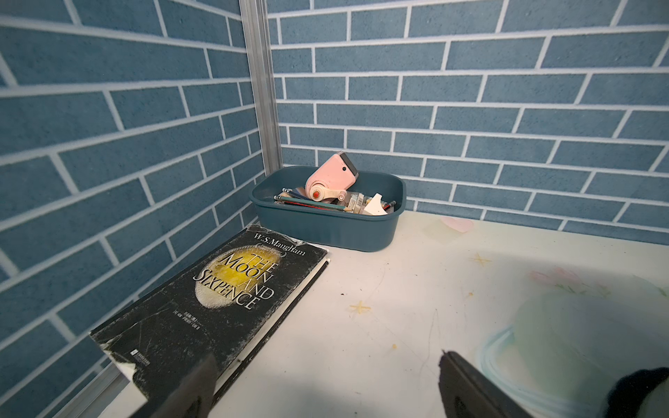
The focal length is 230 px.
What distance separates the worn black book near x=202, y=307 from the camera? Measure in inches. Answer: 9.8 in.
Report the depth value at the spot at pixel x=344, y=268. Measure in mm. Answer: 322 mm.
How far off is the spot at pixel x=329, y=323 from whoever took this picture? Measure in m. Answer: 0.253 m.
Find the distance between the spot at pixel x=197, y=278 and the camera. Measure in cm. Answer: 28.4 cm.
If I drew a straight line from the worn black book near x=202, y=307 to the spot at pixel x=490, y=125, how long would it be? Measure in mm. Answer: 482 mm.
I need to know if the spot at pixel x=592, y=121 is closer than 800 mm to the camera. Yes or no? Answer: Yes.
